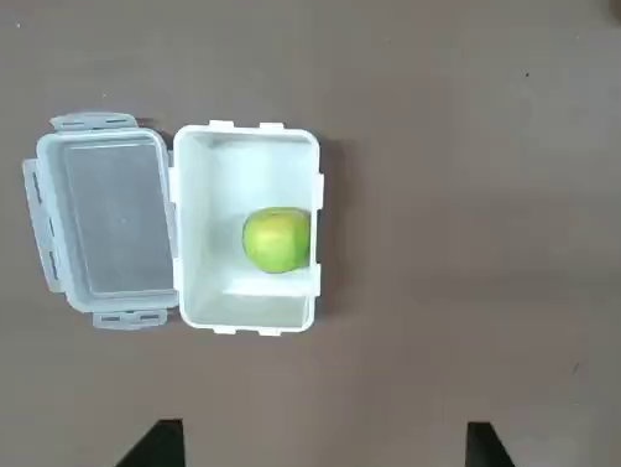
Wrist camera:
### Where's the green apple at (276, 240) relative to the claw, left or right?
left

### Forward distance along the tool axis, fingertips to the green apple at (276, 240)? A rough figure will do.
36 cm

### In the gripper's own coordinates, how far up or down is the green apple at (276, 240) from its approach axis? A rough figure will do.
4 cm up

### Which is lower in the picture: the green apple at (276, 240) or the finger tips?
the finger tips

